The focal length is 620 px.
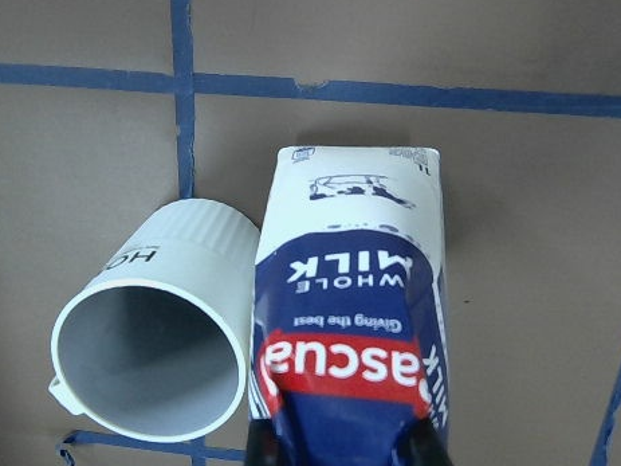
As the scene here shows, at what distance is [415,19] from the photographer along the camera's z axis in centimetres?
28.2

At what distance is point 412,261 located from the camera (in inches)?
7.30

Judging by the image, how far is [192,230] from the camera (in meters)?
0.291

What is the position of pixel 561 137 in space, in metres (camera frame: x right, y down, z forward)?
(0.118, -0.045, 0.297)

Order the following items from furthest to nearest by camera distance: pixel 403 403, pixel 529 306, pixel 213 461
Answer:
pixel 213 461
pixel 529 306
pixel 403 403

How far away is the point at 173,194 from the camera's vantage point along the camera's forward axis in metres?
0.332

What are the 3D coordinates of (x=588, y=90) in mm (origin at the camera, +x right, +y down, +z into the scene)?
(126, -65, 287)

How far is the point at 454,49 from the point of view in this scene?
285 millimetres

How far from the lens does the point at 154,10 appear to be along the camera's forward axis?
292mm

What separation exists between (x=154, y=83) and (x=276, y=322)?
0.186 metres

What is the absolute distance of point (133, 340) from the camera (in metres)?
0.317

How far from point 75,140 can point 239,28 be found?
0.106m

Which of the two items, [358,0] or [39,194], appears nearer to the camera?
[358,0]

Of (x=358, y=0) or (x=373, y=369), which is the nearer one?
(x=373, y=369)

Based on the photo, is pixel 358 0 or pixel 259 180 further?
pixel 259 180

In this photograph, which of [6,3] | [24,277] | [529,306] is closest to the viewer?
[6,3]

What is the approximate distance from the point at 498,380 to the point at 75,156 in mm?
264

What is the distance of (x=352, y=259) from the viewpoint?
0.589ft

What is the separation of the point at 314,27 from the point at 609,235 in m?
0.178

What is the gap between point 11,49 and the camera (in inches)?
12.08

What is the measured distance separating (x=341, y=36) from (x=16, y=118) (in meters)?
0.174

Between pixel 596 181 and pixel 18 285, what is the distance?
323 millimetres

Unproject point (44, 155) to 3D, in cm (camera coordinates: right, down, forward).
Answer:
(-14.2, -4.2, 32.9)
